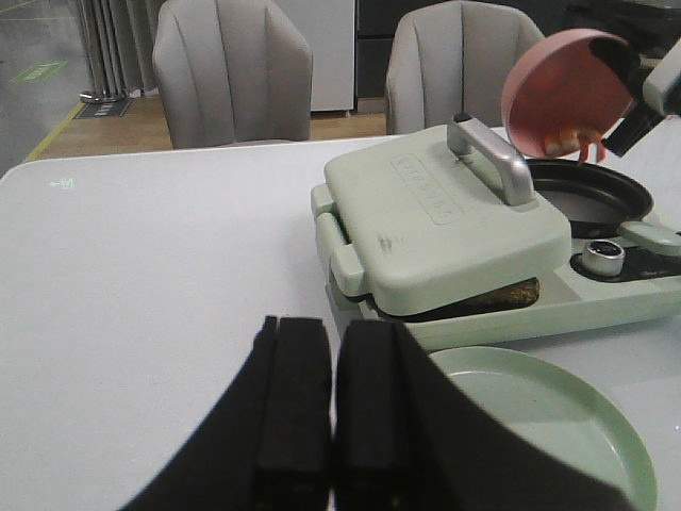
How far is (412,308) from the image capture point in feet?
1.311

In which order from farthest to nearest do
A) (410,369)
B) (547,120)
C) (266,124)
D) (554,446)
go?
(266,124), (547,120), (554,446), (410,369)

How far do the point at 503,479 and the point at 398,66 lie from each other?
133.1cm

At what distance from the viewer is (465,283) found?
39.9cm

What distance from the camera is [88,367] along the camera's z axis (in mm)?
453

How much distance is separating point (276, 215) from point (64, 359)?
30.8cm

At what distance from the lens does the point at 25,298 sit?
21.25 inches

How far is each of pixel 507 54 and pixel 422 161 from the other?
990mm

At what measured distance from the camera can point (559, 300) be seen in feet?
1.421

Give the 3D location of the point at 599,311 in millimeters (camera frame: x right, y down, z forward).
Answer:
(216, 67, 441)

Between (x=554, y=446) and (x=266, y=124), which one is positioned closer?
(x=554, y=446)

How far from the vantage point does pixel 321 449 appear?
7.4 cm

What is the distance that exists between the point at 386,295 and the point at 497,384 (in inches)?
4.73

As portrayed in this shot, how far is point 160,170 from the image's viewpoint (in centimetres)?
81.9

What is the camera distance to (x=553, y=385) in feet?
1.359

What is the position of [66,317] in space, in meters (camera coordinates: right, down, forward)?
(-0.267, 0.084, 0.512)

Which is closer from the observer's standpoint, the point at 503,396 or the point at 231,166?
the point at 503,396

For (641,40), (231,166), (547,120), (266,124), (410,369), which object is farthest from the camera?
(266,124)

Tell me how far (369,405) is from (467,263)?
32.4 cm

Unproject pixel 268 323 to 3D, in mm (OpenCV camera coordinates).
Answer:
(-17, 21, 121)

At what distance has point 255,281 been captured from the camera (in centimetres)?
56.1

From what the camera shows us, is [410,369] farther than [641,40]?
No

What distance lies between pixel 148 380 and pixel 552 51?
46.3cm
